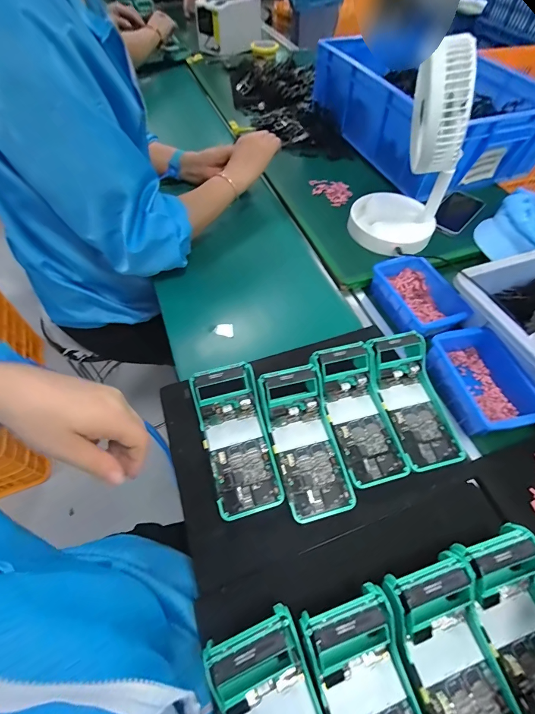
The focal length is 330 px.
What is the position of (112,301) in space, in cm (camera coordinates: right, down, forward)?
(-31.5, -11.3, 67.3)

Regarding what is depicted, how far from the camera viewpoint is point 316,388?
40.9 cm

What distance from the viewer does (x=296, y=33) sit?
1.490 meters

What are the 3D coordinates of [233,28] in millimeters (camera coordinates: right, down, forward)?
(-104, -1004, 1013)

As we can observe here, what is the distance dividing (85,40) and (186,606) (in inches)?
23.82

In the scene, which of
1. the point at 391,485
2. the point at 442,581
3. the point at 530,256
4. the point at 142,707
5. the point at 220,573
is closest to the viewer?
the point at 142,707

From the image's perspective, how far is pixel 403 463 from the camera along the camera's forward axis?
398 mm

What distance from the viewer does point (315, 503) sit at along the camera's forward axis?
0.370 metres

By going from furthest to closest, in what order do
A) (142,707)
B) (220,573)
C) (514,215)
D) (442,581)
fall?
(514,215) → (220,573) → (442,581) → (142,707)

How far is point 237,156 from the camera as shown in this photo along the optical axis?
0.614m

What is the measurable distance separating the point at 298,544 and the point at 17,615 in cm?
25.1

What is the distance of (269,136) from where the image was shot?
0.605 metres

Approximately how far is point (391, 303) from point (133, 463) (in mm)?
437

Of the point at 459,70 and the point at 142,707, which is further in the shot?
the point at 459,70

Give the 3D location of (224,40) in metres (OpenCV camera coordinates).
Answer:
(-0.134, -0.986, 1.033)

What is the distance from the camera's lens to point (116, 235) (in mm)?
501

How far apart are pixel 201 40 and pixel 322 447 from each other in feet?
4.184

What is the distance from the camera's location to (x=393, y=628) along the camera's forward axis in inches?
11.38

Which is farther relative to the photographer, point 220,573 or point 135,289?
point 135,289

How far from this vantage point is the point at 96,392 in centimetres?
28.1

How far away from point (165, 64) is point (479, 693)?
1.470 m

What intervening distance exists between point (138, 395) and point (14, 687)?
1169mm

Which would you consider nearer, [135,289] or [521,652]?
[521,652]
